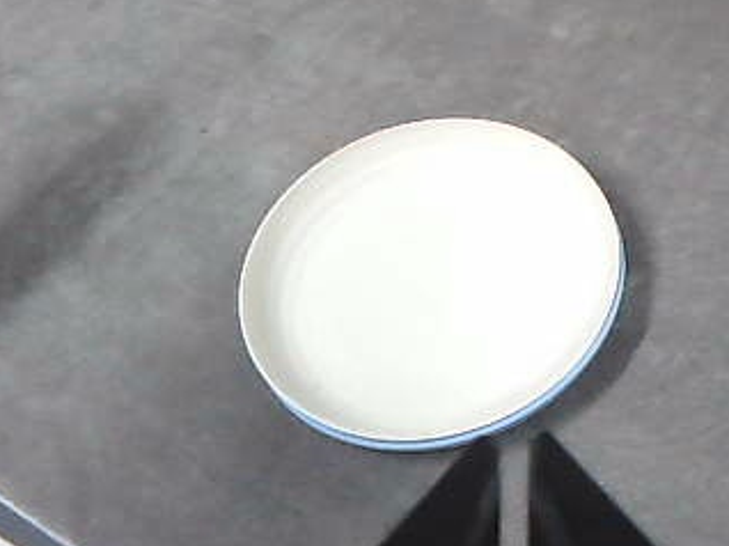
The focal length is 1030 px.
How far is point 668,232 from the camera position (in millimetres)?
540

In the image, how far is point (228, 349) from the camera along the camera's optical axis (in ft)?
1.925

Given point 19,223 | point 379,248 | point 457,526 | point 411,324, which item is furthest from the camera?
point 19,223

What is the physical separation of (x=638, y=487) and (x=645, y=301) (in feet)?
0.337

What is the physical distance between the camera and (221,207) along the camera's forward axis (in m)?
0.658

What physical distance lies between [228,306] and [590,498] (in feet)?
1.685

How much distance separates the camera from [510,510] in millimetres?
470

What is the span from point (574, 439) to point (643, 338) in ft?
0.211

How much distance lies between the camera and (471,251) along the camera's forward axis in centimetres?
55.5

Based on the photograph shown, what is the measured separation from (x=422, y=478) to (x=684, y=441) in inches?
4.93

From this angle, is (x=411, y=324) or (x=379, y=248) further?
(x=379, y=248)

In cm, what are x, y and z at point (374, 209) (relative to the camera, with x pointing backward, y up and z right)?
(-60.1, 3.7, 0.6)

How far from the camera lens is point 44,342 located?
0.629 meters

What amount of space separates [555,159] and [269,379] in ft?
0.633

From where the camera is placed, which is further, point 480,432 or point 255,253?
point 255,253

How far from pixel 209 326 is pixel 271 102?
0.179 m

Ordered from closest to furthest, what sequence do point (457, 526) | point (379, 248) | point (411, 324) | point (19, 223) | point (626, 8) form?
point (457, 526) → point (411, 324) → point (379, 248) → point (626, 8) → point (19, 223)

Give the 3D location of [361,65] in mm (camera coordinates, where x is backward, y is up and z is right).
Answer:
(-702, 141, -3)

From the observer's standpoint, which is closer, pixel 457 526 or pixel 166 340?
pixel 457 526

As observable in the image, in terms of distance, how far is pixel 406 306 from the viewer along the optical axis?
549mm

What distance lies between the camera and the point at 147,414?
576mm

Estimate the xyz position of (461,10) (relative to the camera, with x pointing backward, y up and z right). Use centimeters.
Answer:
(-70.7, 18.2, 6.7)

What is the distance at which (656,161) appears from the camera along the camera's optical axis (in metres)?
0.573
